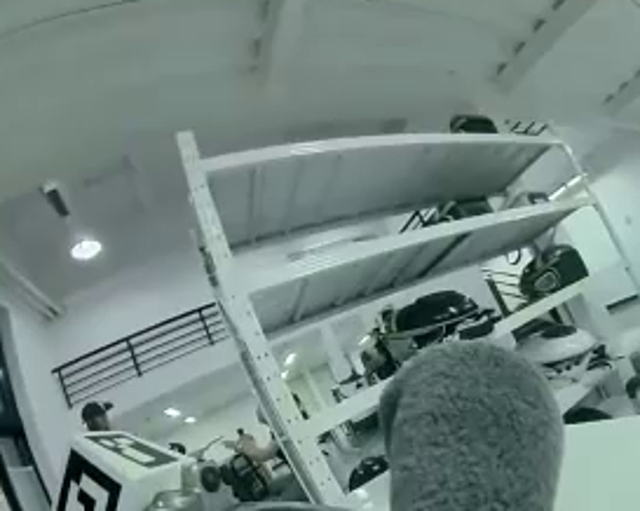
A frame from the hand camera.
Estimate how far from the lens the spot at pixel <252, 66> is. I need it in meters. Answer in a sentence.
Answer: The depth is 2.15m.
State how much farther from the camera the spot at pixel <146, 350> is than the spot at pixel <270, 385>. I need it in meters. Tell me briefly.
Answer: 5.95m farther.
What is the direct line distance between the spot at pixel <568, 254> and the spot at pixel <146, 350>? I need it in meters. Tell me briefly.
Answer: Close to 7.22m.
Estimate the real-world distance between the spot at pixel <465, 52> and the spot at pixel <345, 48>. I need it in meters. Tell me briefly.
Answer: Around 0.95m.
From this vantage point, how far off is the spot at pixel <301, 308>? I need it in meters. Tell me briefly.
Answer: Somewhere near 1.49m.
